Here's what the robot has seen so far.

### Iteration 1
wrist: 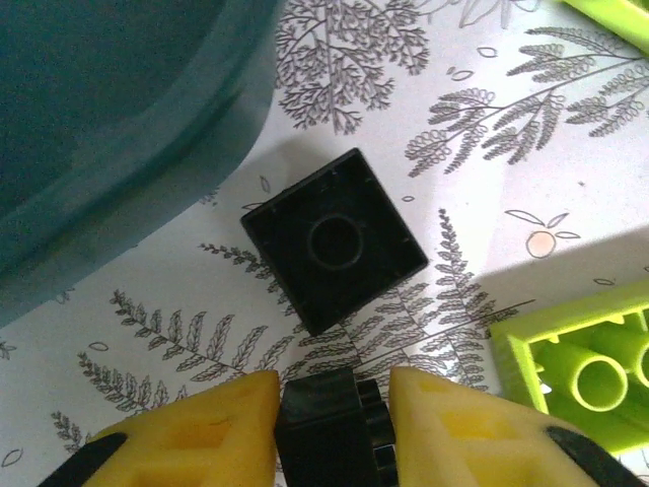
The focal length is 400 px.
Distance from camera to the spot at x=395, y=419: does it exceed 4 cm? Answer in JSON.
{"estimate": true}

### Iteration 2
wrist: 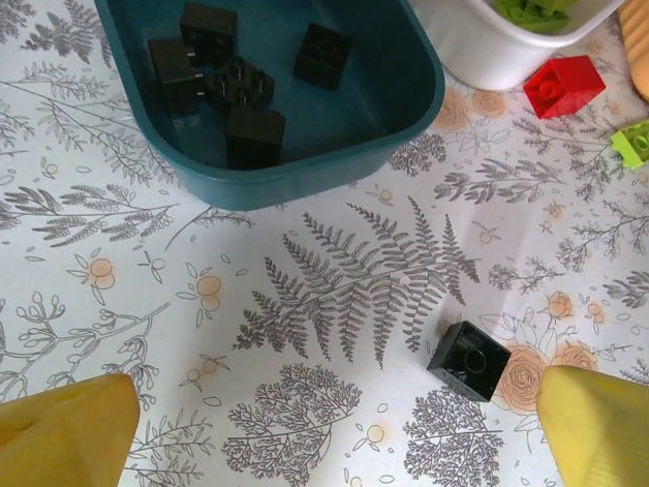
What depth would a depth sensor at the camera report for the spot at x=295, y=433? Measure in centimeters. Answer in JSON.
{"estimate_cm": 20.9}
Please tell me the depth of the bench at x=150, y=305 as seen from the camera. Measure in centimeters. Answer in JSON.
{"estimate_cm": 21.6}

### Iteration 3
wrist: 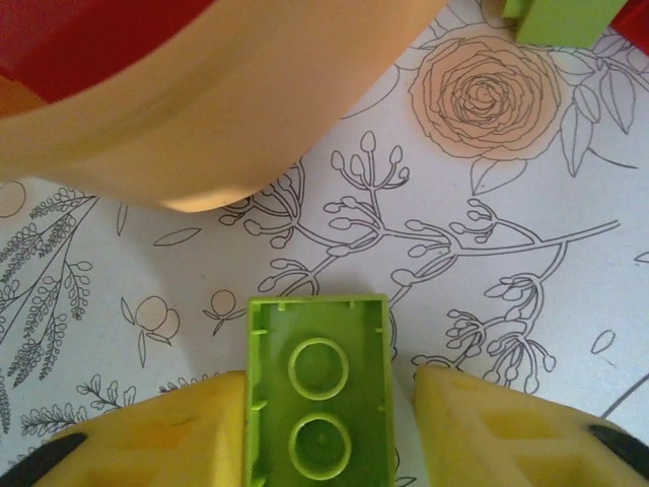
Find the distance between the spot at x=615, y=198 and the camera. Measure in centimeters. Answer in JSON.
{"estimate_cm": 9.6}
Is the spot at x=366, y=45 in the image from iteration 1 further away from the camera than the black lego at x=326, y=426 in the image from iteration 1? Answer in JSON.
{"estimate": true}
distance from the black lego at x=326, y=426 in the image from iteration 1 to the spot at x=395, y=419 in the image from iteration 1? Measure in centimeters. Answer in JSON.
{"estimate_cm": 1.7}
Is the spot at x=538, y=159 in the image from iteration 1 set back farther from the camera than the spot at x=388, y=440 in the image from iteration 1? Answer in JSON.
{"estimate": true}
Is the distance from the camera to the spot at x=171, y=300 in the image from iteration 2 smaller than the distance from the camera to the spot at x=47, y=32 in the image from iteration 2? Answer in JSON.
{"estimate": true}
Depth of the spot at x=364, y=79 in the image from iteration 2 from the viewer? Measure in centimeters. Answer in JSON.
{"estimate_cm": 28.2}
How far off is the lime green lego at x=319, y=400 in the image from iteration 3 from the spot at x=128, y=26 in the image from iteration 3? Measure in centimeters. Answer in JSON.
{"estimate_cm": 12.3}
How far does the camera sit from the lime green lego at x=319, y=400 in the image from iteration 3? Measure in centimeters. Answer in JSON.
{"estimate_cm": 9.3}
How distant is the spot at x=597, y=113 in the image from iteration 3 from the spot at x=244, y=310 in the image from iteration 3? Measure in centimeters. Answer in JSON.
{"estimate_cm": 10.4}
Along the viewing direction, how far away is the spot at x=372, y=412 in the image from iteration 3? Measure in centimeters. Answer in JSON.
{"estimate_cm": 9.2}
